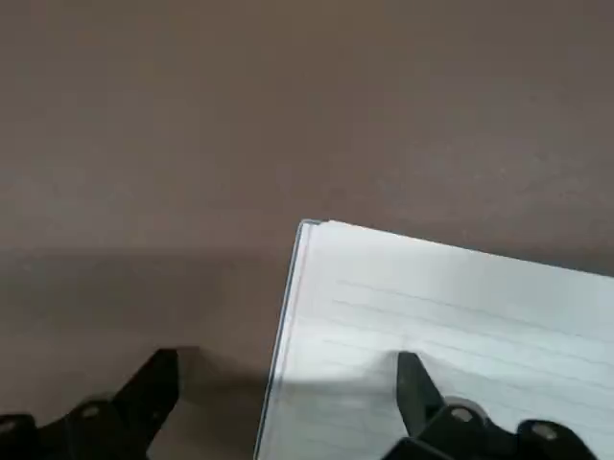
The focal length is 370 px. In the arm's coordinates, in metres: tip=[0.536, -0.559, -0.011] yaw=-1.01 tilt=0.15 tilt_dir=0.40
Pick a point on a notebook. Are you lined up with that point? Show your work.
Notebook: pixel (510, 334)
Going straight down, the gripper lands at: (289, 355)
Gap right in the image ~ 0.085 m
Gap up in the image ~ 0.011 m
Image right, in the arm's axes = (cos(yaw), sin(yaw)) = (cos(-1.01), sin(-1.01)) = (0.532, -0.847)
Image up, in the arm's axes = (-sin(yaw), cos(yaw)) = (0.847, 0.532)
Move = gap right * image right + gap up * image up = 0.085 * (0.532, -0.847) + 0.011 * (0.847, 0.532) = (0.055, -0.066) m
Goal = tip + move = (0.536, -0.559) + (0.055, -0.066) = (0.591, -0.625) m
Length of the move = sqrt(0.055**2 + (-0.066)**2) = 0.086 m
Lined up (within 0.02 m)? 0.086 >= 0.02, so no
